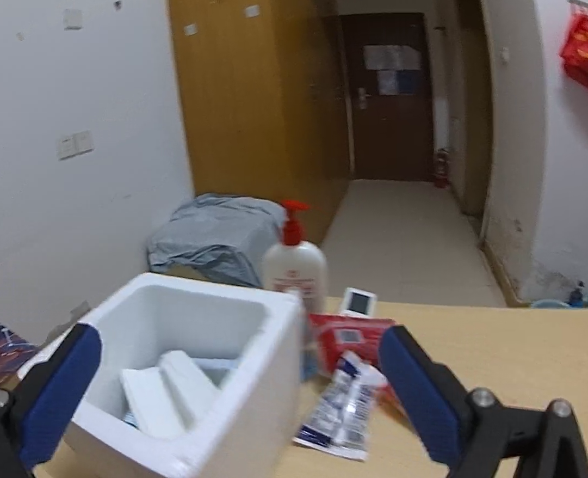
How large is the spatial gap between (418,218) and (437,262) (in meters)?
0.806

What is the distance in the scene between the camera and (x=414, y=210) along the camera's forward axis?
9.900 ft

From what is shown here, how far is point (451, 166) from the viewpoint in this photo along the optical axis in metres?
3.374

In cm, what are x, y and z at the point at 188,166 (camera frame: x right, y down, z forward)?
(-58.7, -40.8, 177.9)

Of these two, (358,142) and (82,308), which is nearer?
(82,308)

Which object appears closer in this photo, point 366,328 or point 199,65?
point 366,328

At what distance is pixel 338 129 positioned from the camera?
121.03 inches

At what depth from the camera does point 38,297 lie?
0.910 metres

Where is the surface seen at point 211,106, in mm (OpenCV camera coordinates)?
(-415, -699, 1617)

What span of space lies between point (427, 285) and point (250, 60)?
62.02 inches

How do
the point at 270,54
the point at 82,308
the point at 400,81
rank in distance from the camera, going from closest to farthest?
the point at 82,308 → the point at 270,54 → the point at 400,81

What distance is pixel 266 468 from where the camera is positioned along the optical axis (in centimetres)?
24.1

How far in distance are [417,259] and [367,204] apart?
117.7 cm

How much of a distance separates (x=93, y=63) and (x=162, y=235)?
2.816 ft

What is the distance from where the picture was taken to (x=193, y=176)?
5.979ft

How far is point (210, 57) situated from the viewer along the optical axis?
1501mm

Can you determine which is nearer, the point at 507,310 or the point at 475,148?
the point at 507,310

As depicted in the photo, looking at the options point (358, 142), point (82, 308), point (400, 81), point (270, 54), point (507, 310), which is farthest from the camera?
point (358, 142)

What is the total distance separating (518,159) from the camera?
4.962 ft

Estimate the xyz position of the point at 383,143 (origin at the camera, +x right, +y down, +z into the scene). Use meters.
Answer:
(1.116, -1.130, 3.845)

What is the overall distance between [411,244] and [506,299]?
0.909 metres

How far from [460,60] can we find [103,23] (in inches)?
111.17

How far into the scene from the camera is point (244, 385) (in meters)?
0.189
